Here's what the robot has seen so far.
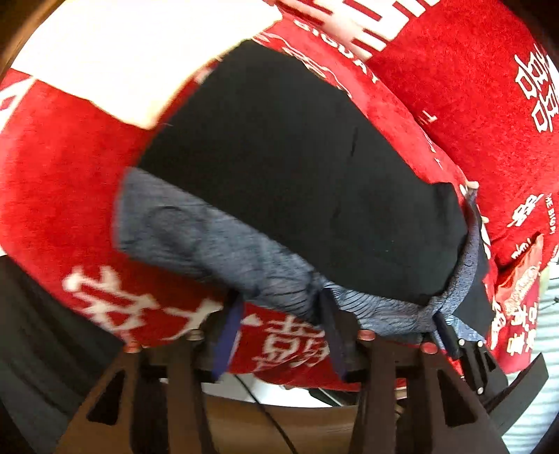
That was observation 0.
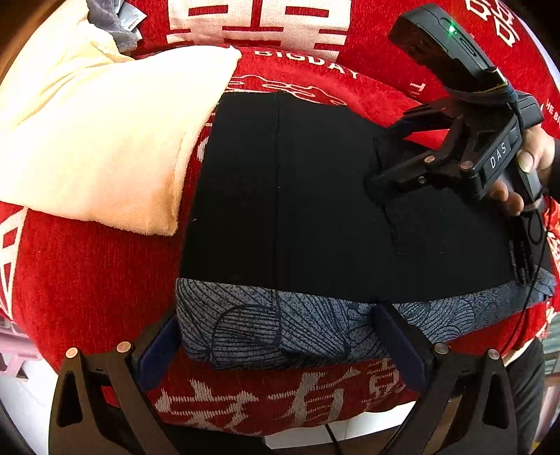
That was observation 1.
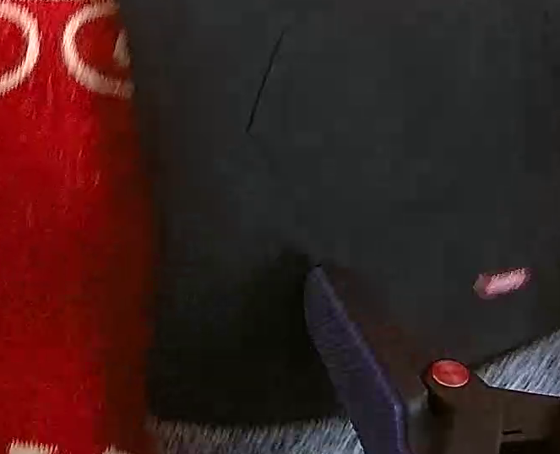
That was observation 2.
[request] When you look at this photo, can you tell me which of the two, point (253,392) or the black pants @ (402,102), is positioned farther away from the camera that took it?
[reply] The black pants @ (402,102).
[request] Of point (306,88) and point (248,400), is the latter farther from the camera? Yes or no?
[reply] No.
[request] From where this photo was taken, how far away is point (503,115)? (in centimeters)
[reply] 17.3 cm.
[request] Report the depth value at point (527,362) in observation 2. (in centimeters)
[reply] 15.2 cm.
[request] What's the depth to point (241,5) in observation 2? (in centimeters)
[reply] 15.2 cm.
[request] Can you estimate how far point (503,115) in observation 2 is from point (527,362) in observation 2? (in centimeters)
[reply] 8.4 cm.
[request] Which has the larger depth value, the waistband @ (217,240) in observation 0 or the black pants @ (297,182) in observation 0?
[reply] The black pants.
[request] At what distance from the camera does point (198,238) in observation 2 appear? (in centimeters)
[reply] 13.5 cm.
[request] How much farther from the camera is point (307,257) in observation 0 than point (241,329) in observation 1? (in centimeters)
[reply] 3.4 cm.
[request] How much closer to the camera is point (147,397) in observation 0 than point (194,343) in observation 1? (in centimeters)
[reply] 3.5 cm.
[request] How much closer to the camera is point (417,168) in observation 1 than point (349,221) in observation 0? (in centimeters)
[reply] 3.4 cm.
